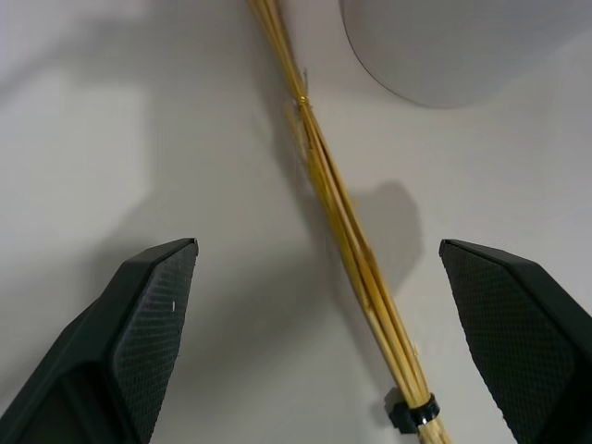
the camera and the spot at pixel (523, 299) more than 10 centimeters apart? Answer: nope
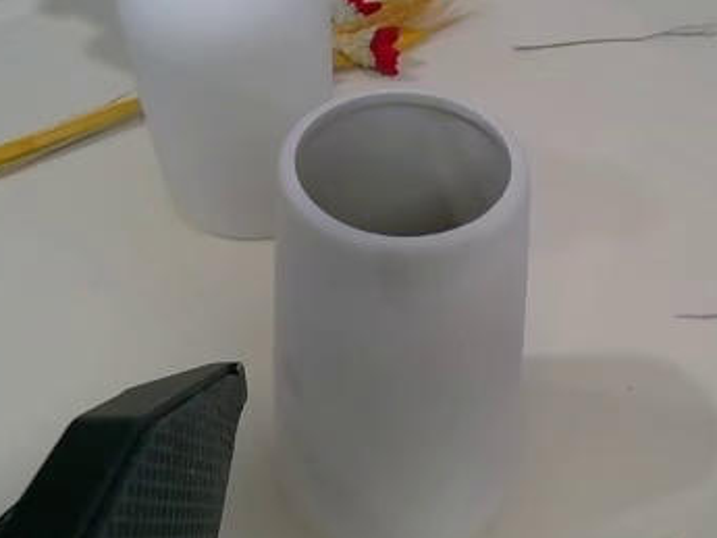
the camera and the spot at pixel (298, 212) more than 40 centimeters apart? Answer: nope
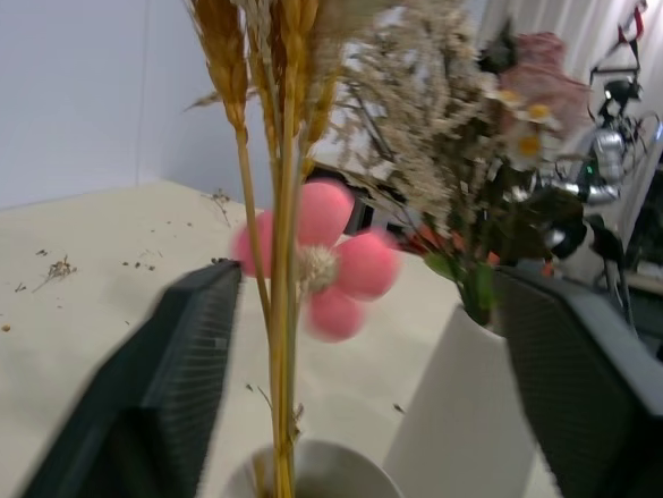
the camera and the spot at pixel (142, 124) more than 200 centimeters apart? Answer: nope
